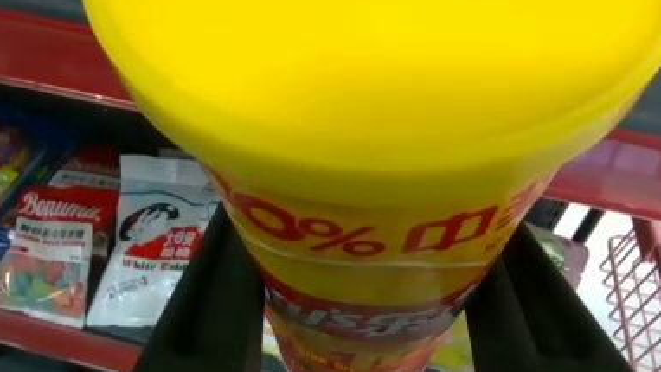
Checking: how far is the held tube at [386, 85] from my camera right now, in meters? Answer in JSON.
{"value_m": 0.054}
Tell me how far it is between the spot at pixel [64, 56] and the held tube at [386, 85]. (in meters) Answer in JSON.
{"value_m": 0.302}
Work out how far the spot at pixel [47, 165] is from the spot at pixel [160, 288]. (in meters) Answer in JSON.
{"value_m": 0.261}
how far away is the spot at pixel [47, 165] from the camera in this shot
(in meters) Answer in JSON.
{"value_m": 0.756}
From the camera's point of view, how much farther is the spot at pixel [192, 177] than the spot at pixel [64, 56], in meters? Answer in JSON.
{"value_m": 0.405}
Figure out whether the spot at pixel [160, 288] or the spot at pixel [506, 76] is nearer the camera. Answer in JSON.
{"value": "spot at pixel [506, 76]"}
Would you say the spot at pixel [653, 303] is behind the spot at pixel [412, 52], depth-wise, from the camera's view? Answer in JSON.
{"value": true}
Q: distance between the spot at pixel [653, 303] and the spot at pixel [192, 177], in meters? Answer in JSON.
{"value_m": 0.510}
